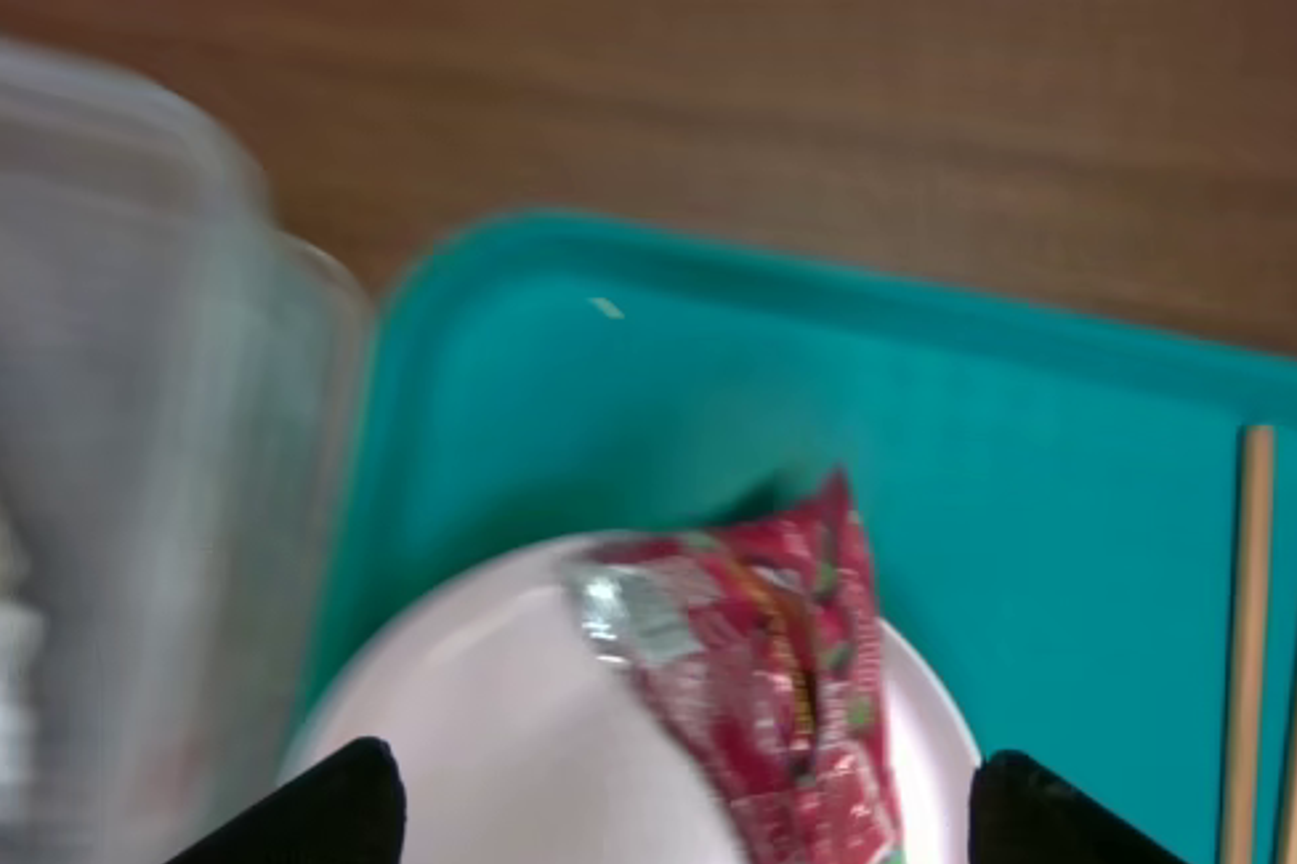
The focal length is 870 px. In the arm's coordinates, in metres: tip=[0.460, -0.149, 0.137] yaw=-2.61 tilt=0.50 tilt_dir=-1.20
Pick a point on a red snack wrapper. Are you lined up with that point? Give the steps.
Red snack wrapper: at (726, 612)
Spot straight below the gripper: (645, 642)
Gap right in the picture ≈ 0.018 m
Gap up in the picture ≈ 0.008 m
Picture right, in the arm's axes = (cos(yaw), sin(yaw)) = (cos(-2.61), sin(-2.61)) = (-0.862, -0.507)
Picture up, in the arm's axes = (-sin(yaw), cos(yaw)) = (0.507, -0.862)
Move = gap right × picture right + gap up × picture up = 0.018 × (-0.862, -0.507) + 0.008 × (0.507, -0.862) = (-0.011, -0.016) m
Target = tip + move = (0.460, -0.149) + (-0.011, -0.016) = (0.449, -0.165) m
Length of the move = √((-0.011)² + (-0.016)²) = 0.019 m
Lined up (within 0.02 m)? 0.019 < 0.02, so yes
